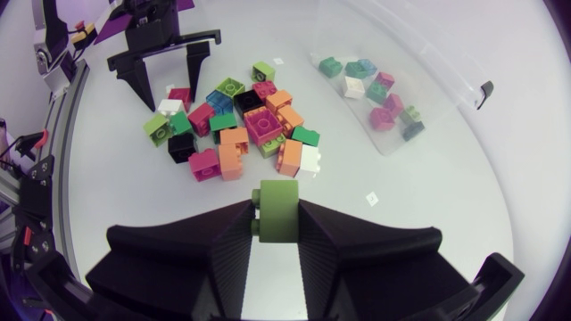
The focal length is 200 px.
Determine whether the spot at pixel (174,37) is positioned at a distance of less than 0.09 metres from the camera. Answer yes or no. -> no
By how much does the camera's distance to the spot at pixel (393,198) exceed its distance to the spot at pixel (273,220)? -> The spot at pixel (393,198) is farther by 0.153 metres.
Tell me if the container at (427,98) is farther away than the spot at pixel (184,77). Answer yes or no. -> no
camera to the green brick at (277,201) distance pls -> Close to 0.095 metres.
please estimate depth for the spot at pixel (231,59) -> The spot at pixel (231,59) sits about 0.341 metres away.
